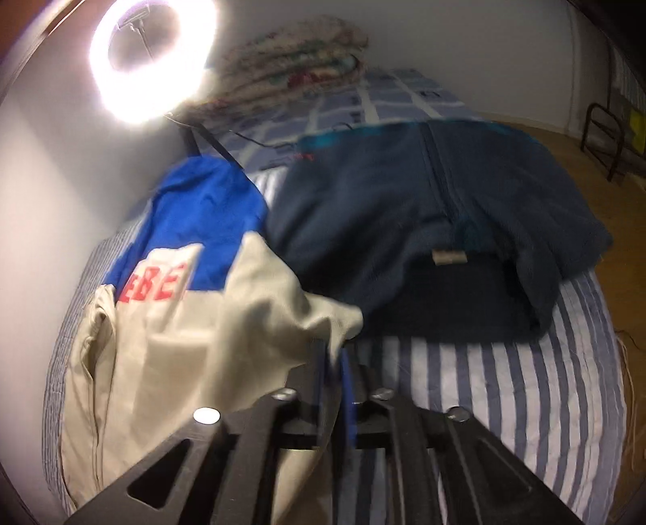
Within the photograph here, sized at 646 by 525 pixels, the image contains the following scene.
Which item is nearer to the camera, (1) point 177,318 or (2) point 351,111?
(1) point 177,318

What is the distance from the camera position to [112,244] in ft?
1.477

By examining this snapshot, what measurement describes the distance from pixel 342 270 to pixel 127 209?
0.836 metres

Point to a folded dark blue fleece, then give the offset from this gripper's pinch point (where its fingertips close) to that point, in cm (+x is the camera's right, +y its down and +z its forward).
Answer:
(424, 226), offset (7.6, -7.7, 5.0)

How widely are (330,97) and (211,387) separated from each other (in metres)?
0.832

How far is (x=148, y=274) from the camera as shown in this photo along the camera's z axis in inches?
11.54

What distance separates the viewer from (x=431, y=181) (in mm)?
173

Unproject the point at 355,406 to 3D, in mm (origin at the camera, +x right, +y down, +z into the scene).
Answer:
(10, 40, 71)

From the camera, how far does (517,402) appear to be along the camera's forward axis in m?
0.113

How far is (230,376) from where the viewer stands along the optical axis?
0.123 meters

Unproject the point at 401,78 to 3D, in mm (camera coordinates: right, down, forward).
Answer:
(302, -779, 696)

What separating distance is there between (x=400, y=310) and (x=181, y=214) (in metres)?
0.340

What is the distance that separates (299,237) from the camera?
187mm

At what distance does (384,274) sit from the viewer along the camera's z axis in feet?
0.596

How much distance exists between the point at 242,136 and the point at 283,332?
2.199 ft

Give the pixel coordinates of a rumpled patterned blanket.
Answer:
(291, 65)

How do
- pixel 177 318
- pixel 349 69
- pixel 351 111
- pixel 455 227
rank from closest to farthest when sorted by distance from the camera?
pixel 455 227, pixel 177 318, pixel 351 111, pixel 349 69

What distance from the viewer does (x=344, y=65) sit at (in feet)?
2.233

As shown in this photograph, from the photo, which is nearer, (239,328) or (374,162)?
(239,328)

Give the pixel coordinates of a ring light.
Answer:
[154,61]
